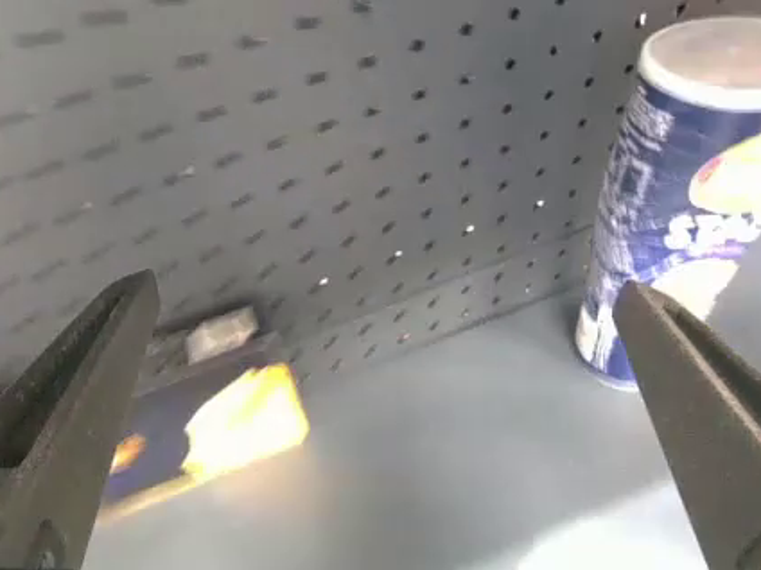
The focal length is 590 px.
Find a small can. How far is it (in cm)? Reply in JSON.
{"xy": [736, 69], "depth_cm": 23.0}
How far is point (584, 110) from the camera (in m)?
0.32
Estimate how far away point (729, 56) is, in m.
0.23
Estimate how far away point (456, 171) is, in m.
0.32
